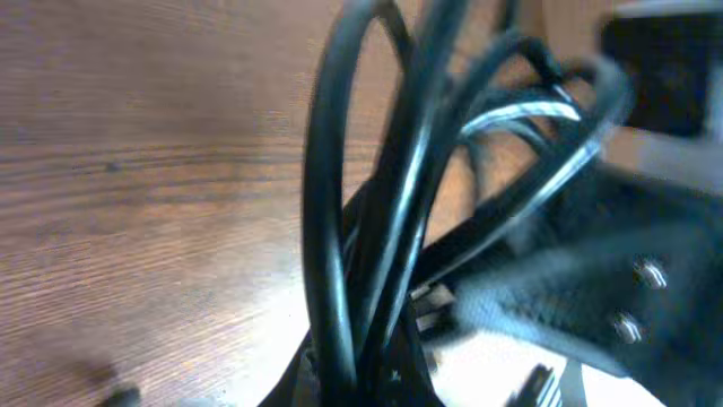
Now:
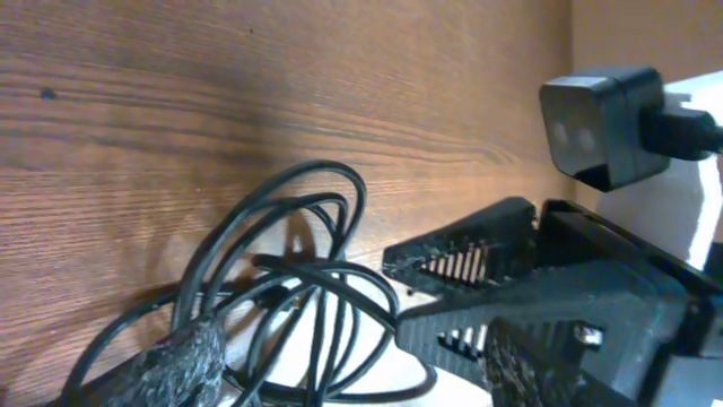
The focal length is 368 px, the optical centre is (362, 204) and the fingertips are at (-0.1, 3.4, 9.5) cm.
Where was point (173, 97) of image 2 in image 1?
[206, 152]
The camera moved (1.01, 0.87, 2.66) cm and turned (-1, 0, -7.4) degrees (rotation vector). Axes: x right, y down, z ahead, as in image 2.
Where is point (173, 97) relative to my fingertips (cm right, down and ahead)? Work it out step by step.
Match in image 1: (206, 152)
Lens distortion: small
Without the rotation = (206, 152) rotated by (1, 0, 7.4) degrees = (214, 126)
Disparity in x = 214 - 173 = 41 px
Pixels from centre = 214 - 362 = -148 px
Depth = (focal length × move right - pixels from centre × move ahead) / disparity = (368 × 1.01 - (-148) × 2.66) / 41 = (371.68 - (-393.68)) / 41 = 765.36 / 41 = 18.7 cm
Right of the camera = (x - centre x) × depth / focal length = (173 - 362) × 18.7 / 368 = -9.6 cm
Down from the camera = (y - centre y) × depth / focal length = (97 - 204) × 18.7 / 368 = -5.4 cm
From the fingertips = (right, down, depth) - fingertips = (-9.6, -5.4, 18.7) - (-0.1, 3.4, 9.5) = (-9.5, -8.8, 9.2) cm
If I closed now, would that point be between the fingertips? no
